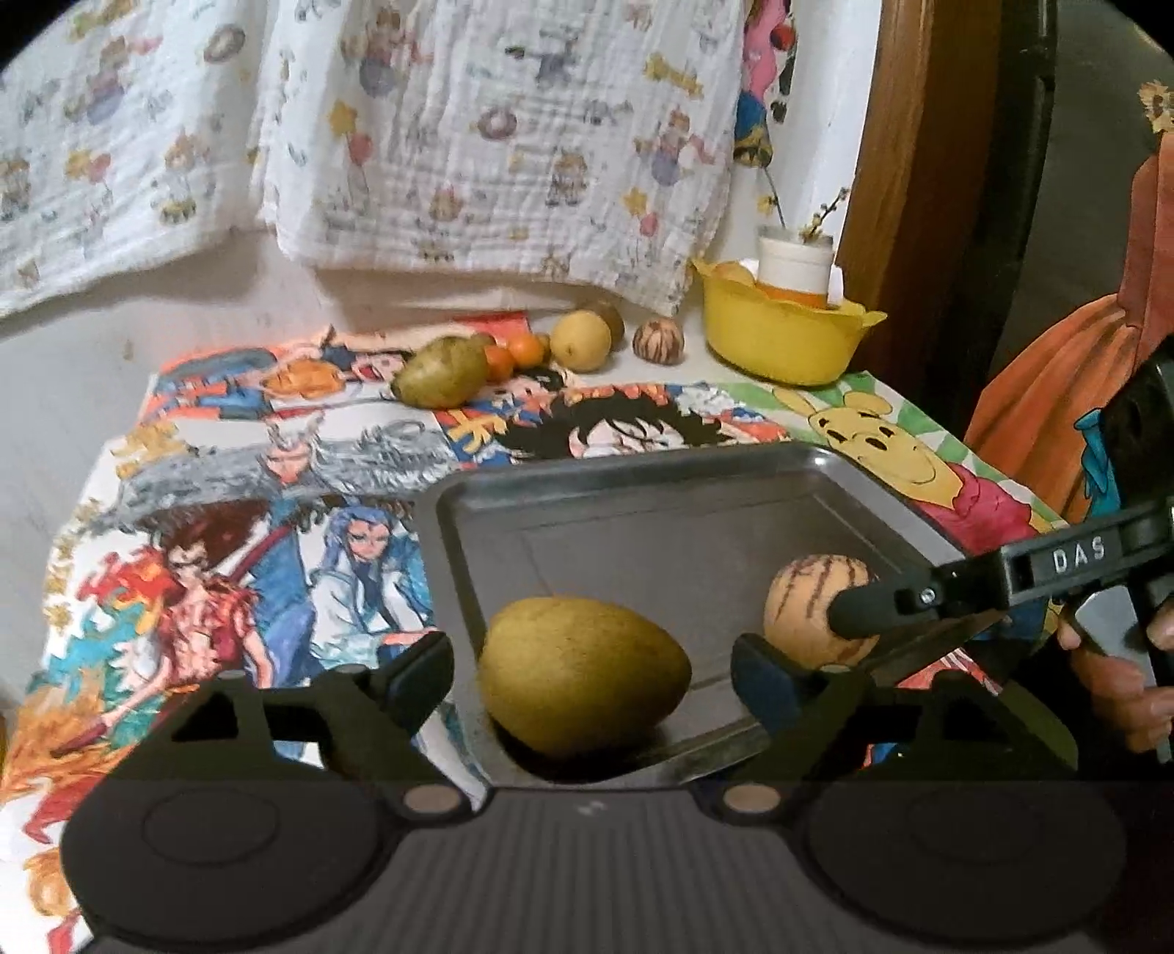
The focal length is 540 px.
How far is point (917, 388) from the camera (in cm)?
71.3
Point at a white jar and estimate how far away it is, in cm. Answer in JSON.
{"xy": [792, 266], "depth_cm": 48.8}
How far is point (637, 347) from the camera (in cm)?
54.5
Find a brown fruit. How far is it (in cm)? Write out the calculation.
Location: (658, 339)
Edges: (632, 341), (684, 341)
Size in the image = 684 - 632 = 52 px
Physical size ≈ 5.3 cm
Depth = focal length · physical size / size in the image = 540 · 5.3 / 52 = 55.0 cm
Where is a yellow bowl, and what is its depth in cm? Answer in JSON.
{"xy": [784, 343], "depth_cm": 50.1}
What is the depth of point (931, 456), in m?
0.471
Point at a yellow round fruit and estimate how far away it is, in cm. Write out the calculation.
Location: (580, 339)
Edges: (555, 325), (607, 356)
Size in the image = √((607 - 555)² + (356 - 325)²) = 61 px
Physical size ≈ 5.5 cm
Depth = focal length · physical size / size in the image = 540 · 5.5 / 61 = 48.7 cm
